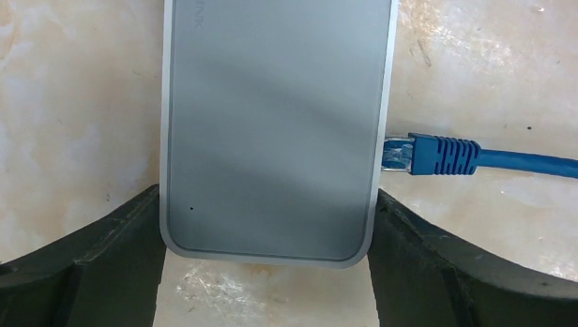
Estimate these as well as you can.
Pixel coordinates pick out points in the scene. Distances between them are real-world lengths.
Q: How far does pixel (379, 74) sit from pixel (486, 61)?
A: It comes to 5.1 centimetres.
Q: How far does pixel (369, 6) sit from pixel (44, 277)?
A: It comes to 10.6 centimetres.
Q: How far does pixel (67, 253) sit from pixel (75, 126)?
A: It comes to 7.6 centimetres.
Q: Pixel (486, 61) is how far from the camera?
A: Somewhere near 14.7 centimetres.
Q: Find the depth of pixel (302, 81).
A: I'd estimate 12.2 centimetres.
